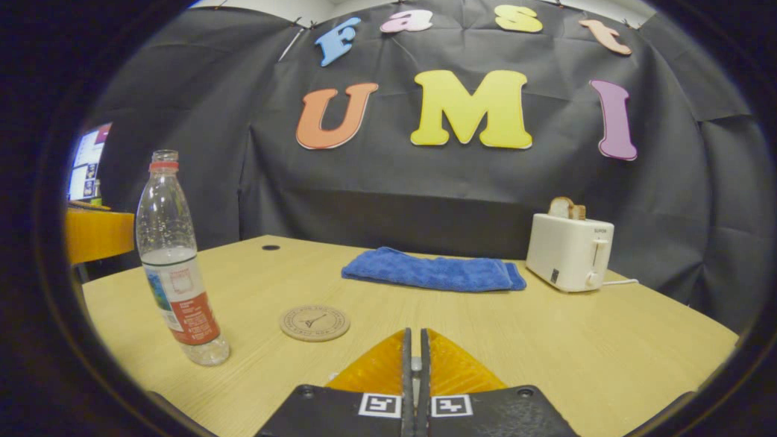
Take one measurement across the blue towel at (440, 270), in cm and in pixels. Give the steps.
True size ≈ 37.6 cm
Edge pixels: (351, 261), (524, 280)
Size in the image = √((524 - 351)² + (280 - 261)²) = 174 px
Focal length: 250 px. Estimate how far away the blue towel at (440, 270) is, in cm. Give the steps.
Distance from the camera = focal length × true size / size in the image = 250 × 37.6 / 174 = 54.0 cm
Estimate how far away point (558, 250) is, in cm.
46.8
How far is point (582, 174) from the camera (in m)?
0.578
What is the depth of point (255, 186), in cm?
89.0
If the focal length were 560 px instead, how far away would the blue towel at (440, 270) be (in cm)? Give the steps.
Distance from the camera = focal length × true size / size in the image = 560 × 37.6 / 174 = 121.0 cm
